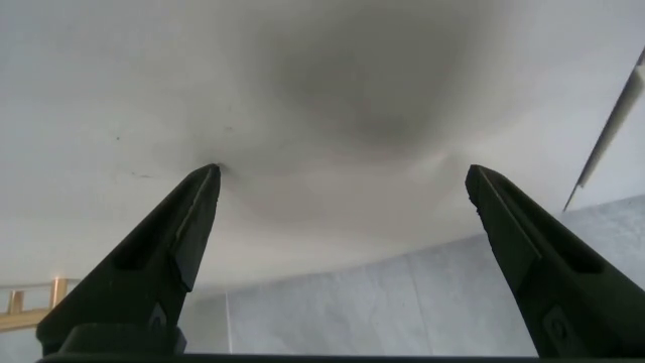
Query: I'd like the distance from the camera to the spot at pixel column 344, row 336. Give it in millimetres.
Result: About 759 millimetres
Query: Given 300 millimetres, is the spot at pixel column 406, row 305 nearer the camera than that?
Result: No
Query: Please report the distance between the lens and the spot at pixel column 513, row 324. Give it in millimetres.
Result: About 581 millimetres
Query: The spot at pixel column 493, row 333 is how far from the camera (millimetres)?
Result: About 595 millimetres
Query: in the picture how much farther away the spot at pixel column 381, row 290 is than the spot at pixel column 488, row 270
Give it in millimetres.
Result: About 109 millimetres
